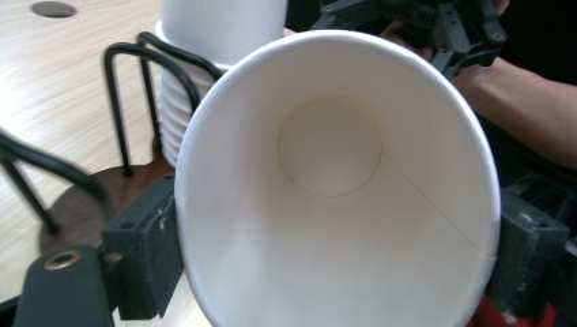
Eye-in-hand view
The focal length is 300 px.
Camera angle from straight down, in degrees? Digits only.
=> 45
